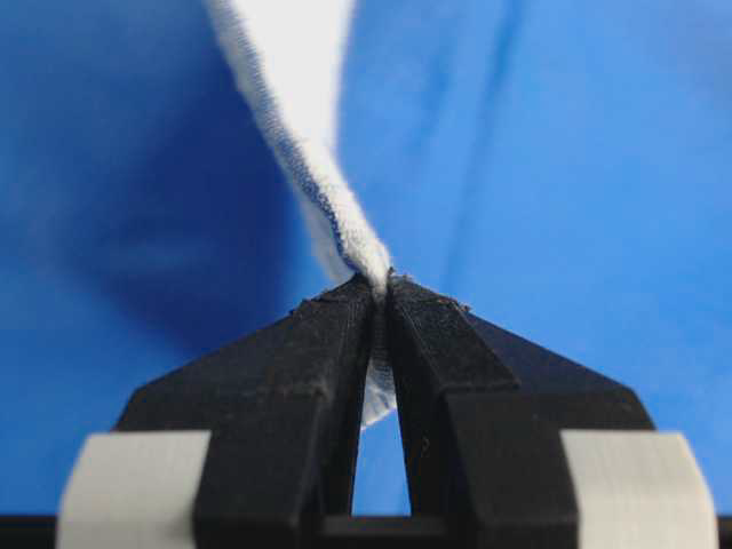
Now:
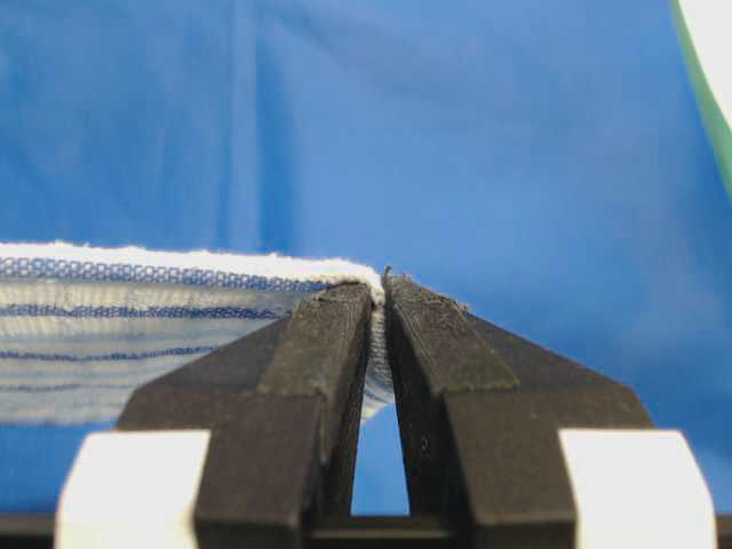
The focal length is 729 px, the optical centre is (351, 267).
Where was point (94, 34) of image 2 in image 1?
out of view
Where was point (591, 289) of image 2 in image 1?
out of view
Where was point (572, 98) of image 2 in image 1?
out of view
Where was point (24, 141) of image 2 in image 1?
out of view
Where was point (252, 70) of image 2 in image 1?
out of view
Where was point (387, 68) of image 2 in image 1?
out of view
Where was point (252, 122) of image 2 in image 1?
out of view
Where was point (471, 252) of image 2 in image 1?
out of view
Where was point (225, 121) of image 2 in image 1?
out of view
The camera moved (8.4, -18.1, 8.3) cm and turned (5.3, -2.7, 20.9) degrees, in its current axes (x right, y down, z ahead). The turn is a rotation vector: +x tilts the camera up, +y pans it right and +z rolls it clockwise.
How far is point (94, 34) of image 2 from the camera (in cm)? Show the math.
Match in image 1: out of view, so can't triangulate
Depth ≈ 36.2 cm
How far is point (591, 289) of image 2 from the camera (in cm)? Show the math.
Match in image 1: out of view, so can't triangulate
Depth ≈ 35.6 cm
